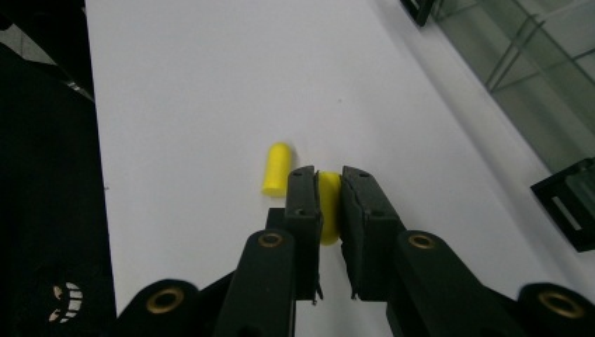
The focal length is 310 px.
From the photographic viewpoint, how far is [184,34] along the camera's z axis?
0.191m

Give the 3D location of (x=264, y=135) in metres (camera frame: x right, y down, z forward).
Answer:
(-0.016, -0.016, 0.154)

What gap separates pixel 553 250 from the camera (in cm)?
11.2

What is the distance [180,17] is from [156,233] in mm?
140

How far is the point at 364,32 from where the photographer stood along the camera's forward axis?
0.540 ft

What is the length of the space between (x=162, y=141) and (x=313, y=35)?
102 millimetres

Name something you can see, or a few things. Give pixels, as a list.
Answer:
- yellow earplug (326, 209)

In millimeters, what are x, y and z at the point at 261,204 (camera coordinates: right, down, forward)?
(-16, 17, 141)

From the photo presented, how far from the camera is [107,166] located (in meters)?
0.166

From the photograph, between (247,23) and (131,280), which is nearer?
(131,280)

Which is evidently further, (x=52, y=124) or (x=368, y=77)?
(x=52, y=124)

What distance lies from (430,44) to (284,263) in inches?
5.61

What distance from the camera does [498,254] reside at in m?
0.115

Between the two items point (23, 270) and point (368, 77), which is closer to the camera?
point (368, 77)

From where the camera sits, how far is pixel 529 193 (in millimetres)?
121

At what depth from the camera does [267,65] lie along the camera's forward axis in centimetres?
16.9

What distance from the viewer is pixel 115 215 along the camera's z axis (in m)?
0.154

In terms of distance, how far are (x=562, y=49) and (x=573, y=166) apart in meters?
0.037
